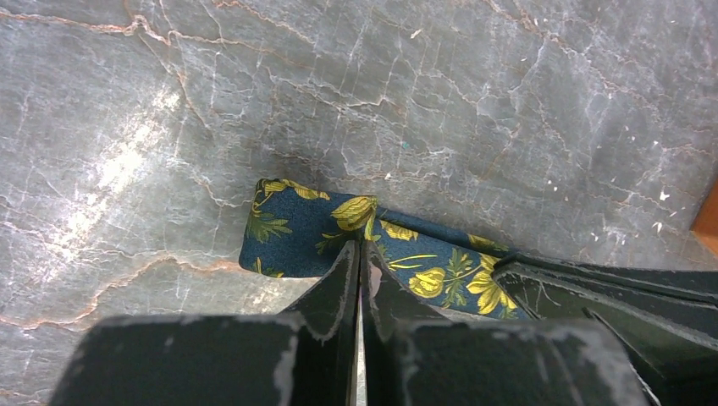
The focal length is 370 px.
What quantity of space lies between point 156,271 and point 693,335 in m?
0.204

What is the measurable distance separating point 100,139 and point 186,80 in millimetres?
40

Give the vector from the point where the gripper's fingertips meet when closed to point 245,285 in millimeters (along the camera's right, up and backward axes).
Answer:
(-55, -20, -25)

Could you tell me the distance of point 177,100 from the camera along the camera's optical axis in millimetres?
149

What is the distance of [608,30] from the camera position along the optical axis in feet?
0.750

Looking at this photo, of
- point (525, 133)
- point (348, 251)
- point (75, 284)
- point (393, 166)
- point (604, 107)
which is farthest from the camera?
point (604, 107)

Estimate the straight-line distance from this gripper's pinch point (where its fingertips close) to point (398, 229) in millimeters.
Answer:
38

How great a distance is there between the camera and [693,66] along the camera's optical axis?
26.6 centimetres

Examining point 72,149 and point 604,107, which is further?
point 604,107

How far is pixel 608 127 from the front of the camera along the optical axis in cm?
24.5

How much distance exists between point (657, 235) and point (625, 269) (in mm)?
196

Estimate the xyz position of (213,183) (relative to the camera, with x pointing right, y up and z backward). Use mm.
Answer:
(-66, 9, -160)

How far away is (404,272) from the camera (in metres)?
0.187

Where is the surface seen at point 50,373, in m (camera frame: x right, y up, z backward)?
(-0.131, -0.071, -0.151)

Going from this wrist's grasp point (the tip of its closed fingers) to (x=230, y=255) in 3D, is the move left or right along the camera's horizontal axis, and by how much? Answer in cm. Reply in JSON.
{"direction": "left", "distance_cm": 6.0}

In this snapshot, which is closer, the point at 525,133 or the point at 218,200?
the point at 218,200

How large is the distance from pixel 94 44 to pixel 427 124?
147 millimetres

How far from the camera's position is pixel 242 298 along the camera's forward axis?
0.175 metres

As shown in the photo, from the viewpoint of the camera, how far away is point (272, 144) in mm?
166

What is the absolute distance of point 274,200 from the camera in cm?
14.8

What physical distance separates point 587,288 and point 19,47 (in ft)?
0.741

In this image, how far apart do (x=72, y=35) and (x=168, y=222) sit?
0.252ft

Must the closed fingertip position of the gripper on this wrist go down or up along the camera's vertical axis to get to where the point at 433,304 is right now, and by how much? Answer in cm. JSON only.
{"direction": "down", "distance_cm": 3.6}

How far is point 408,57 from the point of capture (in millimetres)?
183

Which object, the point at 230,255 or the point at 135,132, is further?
the point at 230,255

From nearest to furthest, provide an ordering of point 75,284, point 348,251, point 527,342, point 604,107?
point 527,342 → point 348,251 → point 75,284 → point 604,107

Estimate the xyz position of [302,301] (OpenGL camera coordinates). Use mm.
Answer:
(-15, -23, -87)
